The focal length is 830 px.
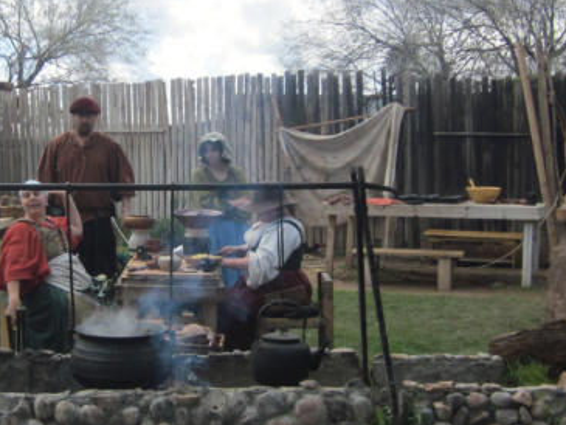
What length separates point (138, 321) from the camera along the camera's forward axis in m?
4.21

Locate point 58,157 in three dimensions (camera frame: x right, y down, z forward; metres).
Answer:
(-1.62, -0.40, 5.82)

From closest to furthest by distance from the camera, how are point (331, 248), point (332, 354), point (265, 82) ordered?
point (332, 354)
point (331, 248)
point (265, 82)

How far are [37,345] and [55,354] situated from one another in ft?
1.71

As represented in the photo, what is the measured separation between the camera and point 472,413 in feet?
13.3

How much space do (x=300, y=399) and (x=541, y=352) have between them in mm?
1780

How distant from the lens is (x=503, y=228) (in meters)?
10.4

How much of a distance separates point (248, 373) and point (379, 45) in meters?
16.6

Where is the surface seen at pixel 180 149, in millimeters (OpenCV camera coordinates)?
(-1371, -840, 11017)

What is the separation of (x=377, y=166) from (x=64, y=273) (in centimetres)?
558

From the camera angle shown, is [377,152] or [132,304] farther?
[377,152]

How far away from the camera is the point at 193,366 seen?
449cm

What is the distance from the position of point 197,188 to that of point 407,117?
6524 millimetres

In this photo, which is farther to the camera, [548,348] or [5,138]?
[5,138]

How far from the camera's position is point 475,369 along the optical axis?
4.74 meters

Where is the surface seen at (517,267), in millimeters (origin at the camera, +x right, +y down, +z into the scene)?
(2630, 625, 9988)

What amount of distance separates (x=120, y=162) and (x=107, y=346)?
7.97ft

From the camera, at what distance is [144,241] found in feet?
21.2

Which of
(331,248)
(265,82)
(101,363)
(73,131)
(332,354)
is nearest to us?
(101,363)

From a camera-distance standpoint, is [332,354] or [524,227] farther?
[524,227]

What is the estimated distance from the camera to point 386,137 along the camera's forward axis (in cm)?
991

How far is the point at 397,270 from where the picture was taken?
31.4ft

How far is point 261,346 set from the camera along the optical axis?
407 cm
